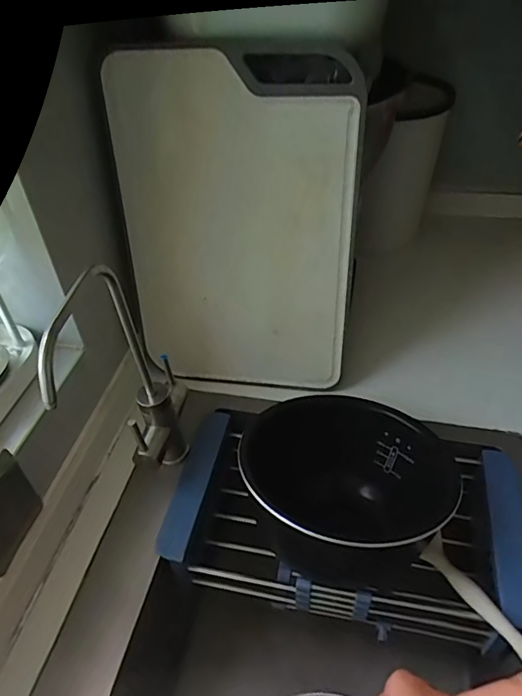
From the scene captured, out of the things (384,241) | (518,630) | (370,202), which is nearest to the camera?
(518,630)

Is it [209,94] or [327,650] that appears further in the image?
[327,650]

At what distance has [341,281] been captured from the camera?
0.573m

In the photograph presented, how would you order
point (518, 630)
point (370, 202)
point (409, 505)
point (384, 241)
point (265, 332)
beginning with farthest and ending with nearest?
point (384, 241)
point (370, 202)
point (265, 332)
point (409, 505)
point (518, 630)

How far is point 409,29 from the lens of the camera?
57.1cm

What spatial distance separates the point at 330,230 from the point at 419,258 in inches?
21.72

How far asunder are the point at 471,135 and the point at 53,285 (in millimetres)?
638

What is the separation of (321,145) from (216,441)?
1.163 feet

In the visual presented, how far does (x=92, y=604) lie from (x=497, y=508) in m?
0.422

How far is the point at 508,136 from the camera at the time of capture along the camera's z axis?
0.740 metres

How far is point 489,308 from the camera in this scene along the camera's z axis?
1.093 meters

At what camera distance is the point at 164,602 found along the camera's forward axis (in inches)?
26.44

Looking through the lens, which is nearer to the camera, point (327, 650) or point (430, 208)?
point (327, 650)

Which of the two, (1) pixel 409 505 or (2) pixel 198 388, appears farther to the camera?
(2) pixel 198 388

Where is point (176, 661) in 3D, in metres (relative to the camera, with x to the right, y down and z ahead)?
(-0.108, 0.403, 0.658)

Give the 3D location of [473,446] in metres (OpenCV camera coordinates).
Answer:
(0.250, 0.116, 0.602)

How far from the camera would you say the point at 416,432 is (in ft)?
1.887

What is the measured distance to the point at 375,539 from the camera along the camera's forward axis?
1.882 feet

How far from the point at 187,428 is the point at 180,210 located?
276 mm

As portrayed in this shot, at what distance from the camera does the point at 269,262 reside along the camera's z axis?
0.572 metres

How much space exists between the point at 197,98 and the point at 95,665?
1.731 feet

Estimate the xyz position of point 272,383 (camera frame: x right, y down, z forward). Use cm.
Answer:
(1.5, 4.7, 67.3)

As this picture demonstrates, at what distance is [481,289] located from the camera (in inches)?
42.68
